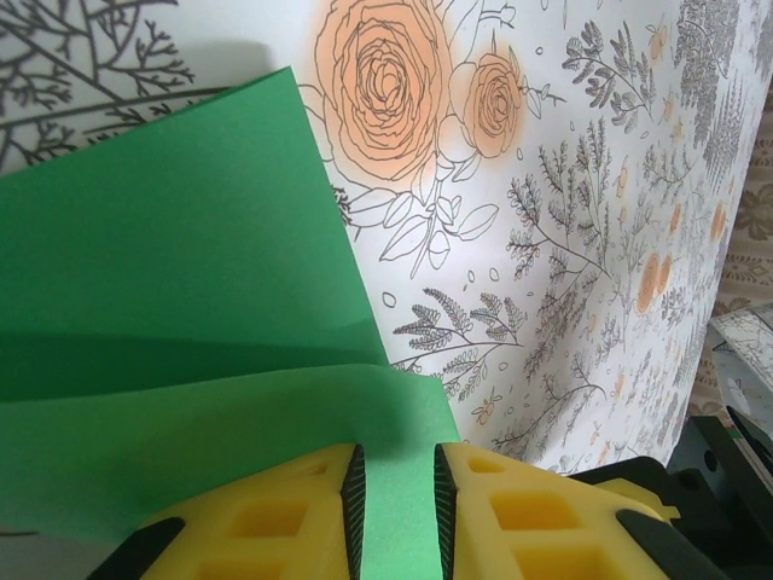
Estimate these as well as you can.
### The gripper needs to line up with the paper at (182, 303); what side-to-side move does that take in inches?
Estimate: 1.3 in left.

### Using the camera on my hand, how far up or down is the paper at (182, 303) from where I point in inches?
Offset is 1.5 in up.

